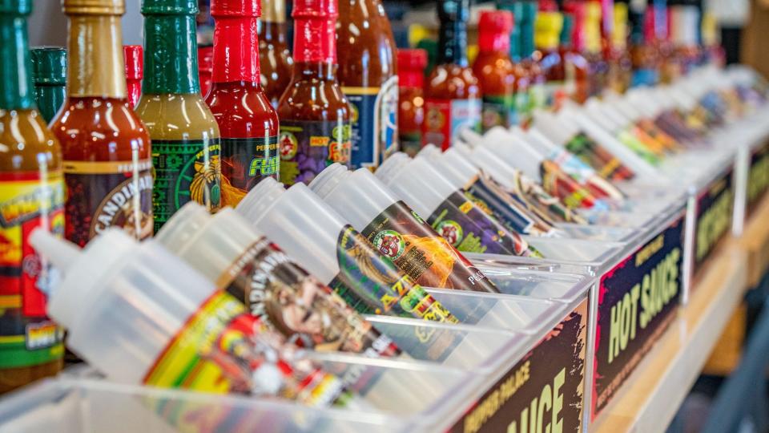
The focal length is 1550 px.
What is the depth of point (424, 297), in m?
0.958
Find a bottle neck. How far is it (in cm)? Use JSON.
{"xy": [95, 57], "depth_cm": 87.4}
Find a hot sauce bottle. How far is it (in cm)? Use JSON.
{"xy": [495, 70], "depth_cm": 170.7}
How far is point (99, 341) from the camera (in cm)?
78.0
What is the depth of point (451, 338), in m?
0.921
